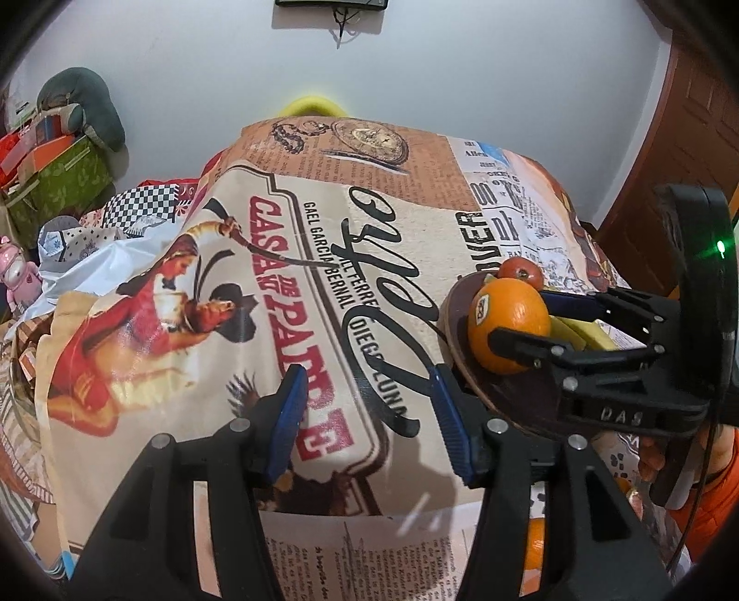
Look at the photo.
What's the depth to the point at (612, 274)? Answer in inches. 13.8 inches.
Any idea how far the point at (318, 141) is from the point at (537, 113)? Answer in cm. 138.1 centimetres.
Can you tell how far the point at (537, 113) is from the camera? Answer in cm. 104.7 centimetres.
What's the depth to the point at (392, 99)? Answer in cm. 97.6 centimetres.
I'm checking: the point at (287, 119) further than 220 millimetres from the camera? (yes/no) Yes.
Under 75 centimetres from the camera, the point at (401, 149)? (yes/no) Yes.
